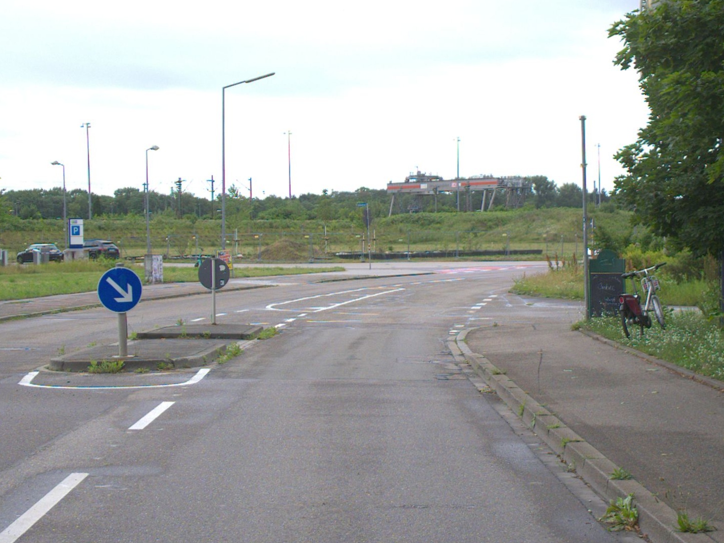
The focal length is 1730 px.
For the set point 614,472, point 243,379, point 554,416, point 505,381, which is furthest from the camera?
point 243,379

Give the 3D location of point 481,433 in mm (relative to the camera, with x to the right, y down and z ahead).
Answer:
(1025, 1387, 14924)

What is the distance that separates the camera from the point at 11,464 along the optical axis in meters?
12.4

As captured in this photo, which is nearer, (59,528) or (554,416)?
(59,528)

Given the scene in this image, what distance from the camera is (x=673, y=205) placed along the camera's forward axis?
24.3 metres

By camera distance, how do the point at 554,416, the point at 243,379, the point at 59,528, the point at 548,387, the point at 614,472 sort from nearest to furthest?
the point at 59,528 → the point at 614,472 → the point at 554,416 → the point at 548,387 → the point at 243,379

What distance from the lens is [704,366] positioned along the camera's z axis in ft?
61.2

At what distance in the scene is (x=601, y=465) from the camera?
11.6 meters

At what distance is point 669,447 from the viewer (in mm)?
12558

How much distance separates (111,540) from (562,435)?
532cm

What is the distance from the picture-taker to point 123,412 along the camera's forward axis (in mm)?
16522

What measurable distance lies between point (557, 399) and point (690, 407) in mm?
1617

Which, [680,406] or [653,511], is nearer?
[653,511]

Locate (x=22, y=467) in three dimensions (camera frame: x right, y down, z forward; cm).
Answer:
(-240, 138, 1222)

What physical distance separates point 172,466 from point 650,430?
392 cm

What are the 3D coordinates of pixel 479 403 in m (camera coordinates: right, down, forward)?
(1.22, 1.37, 18.03)

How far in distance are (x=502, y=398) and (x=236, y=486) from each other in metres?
7.52

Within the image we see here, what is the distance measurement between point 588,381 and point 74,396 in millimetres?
5535

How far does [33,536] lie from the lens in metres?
9.34

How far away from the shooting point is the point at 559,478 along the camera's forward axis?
12.0m

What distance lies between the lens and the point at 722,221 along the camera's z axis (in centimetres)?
2327

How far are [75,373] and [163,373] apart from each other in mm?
1151

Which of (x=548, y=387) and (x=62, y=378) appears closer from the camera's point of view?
(x=548, y=387)
